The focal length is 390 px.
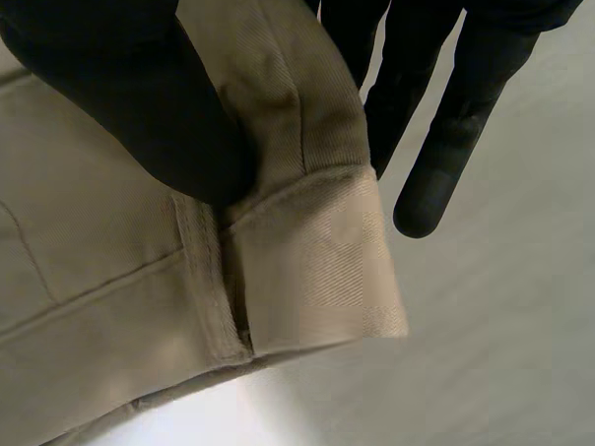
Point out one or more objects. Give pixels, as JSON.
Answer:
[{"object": "thick stitched hem", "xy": [319, 266]}]

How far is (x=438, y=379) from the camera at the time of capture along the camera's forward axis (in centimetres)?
56.1

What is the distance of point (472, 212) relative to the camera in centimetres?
53.1

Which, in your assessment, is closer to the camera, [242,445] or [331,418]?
[242,445]

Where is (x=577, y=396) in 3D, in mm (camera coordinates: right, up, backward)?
(375, -232, -515)

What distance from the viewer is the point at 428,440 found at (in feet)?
1.879

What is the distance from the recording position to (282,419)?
1.632ft

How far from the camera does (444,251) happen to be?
0.545 metres

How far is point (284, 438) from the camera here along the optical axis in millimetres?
479

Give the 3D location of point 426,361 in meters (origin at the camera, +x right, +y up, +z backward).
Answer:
(0.188, -0.203, -0.564)

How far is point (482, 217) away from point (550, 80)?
0.633 feet

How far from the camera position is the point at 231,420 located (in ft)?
1.361

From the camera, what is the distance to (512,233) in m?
0.520

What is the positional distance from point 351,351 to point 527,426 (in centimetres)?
25.9

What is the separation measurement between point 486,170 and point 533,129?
3.03 inches

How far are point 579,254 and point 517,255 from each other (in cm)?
7.3
